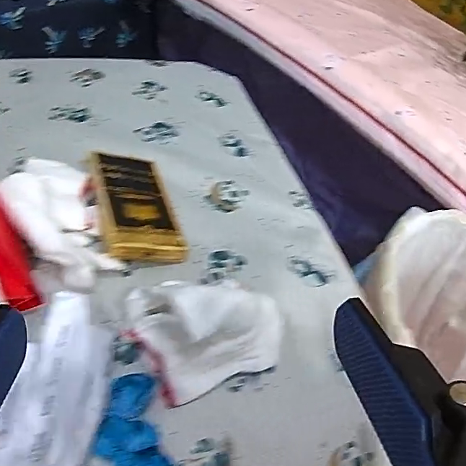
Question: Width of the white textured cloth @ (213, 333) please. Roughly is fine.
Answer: 8 cm

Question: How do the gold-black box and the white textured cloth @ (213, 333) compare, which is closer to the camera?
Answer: the white textured cloth

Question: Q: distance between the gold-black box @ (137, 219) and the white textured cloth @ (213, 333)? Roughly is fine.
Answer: 10 cm

